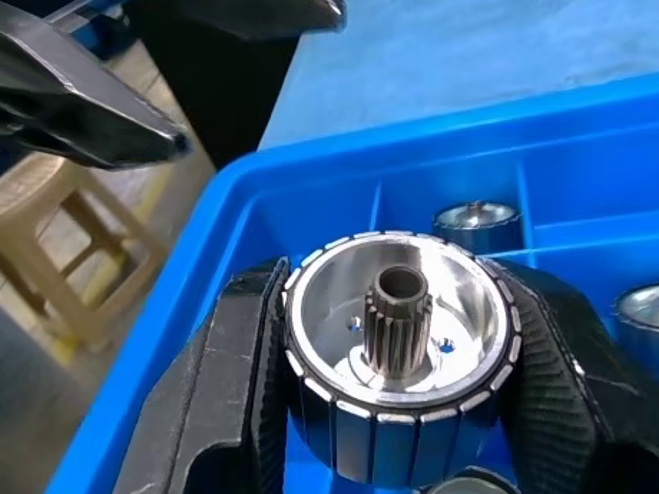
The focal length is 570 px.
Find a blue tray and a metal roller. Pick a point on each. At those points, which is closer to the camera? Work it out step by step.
Blue tray: pixel (616, 169), depth ≈ 19.7 cm
Metal roller: pixel (403, 324), depth ≈ 7.4 cm
Compare the depths: 7.4 < 19.7
Closer: metal roller
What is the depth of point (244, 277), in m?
0.09
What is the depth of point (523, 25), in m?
0.38
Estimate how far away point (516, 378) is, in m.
0.08
